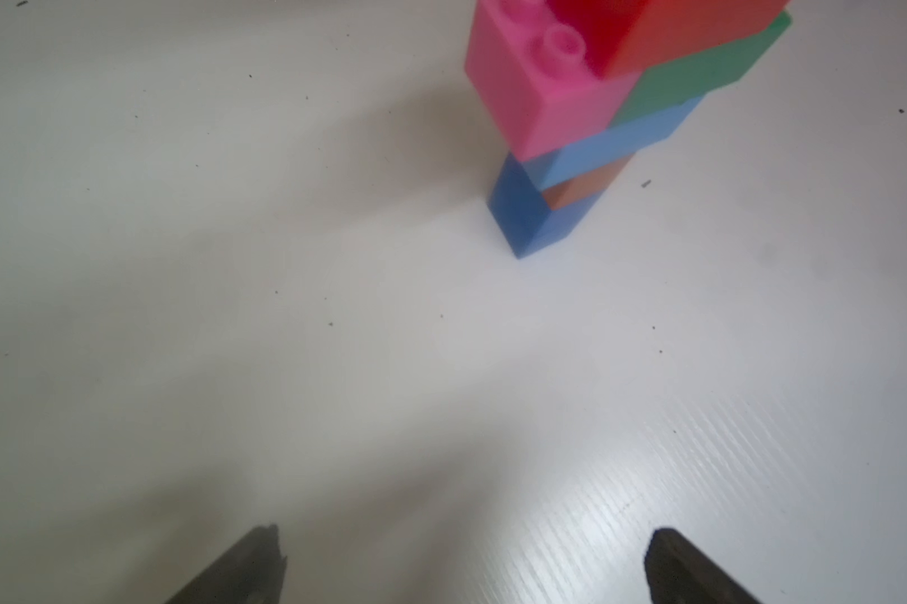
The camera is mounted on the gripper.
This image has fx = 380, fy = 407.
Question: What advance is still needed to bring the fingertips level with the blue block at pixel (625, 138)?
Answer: ~6.5 cm.

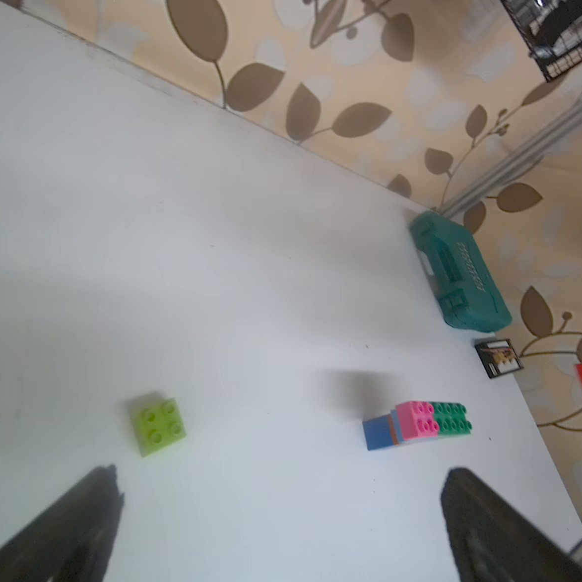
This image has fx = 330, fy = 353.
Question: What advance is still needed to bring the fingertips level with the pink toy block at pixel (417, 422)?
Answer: ~17.2 cm.

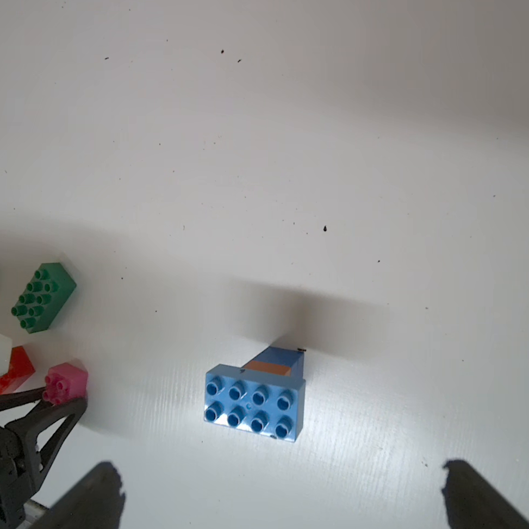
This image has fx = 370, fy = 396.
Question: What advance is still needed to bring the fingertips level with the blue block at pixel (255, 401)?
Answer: ~10.9 cm.

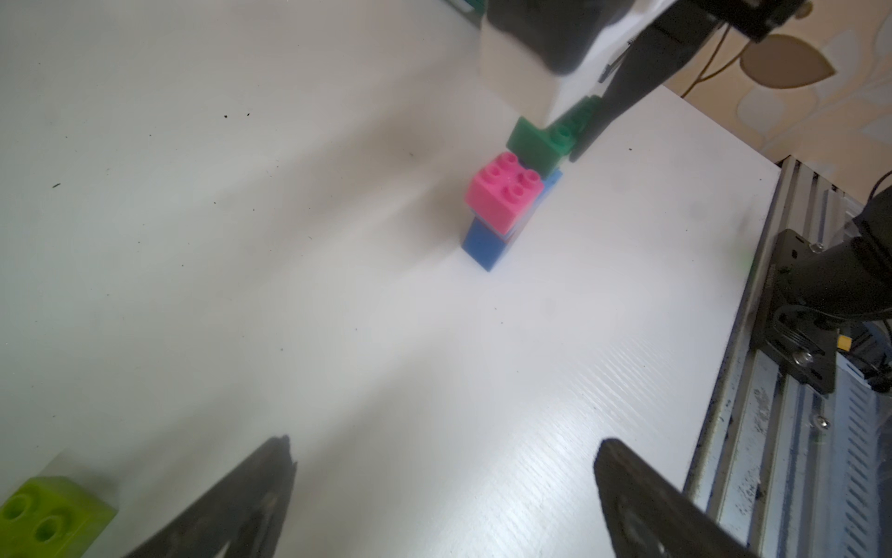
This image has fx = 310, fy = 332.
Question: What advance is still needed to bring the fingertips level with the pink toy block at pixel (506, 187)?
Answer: ~10.9 cm.

